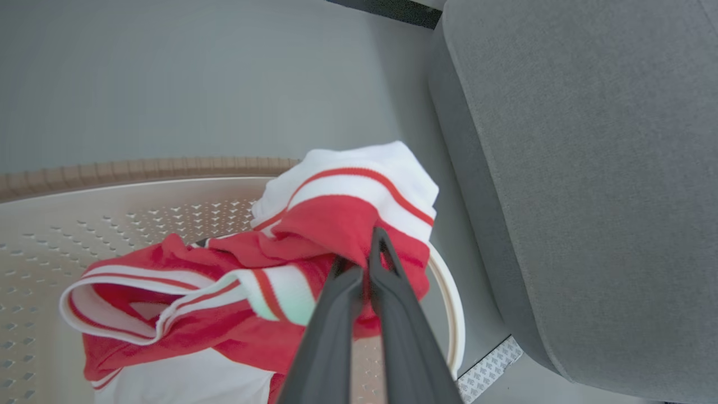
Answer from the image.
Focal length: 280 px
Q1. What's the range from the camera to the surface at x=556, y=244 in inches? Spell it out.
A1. Twelve inches

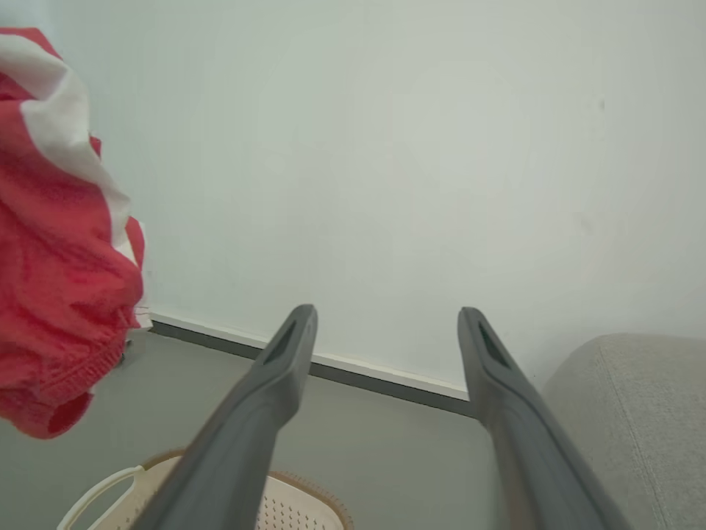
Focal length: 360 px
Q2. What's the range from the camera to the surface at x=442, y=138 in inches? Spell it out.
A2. Twenty-two inches

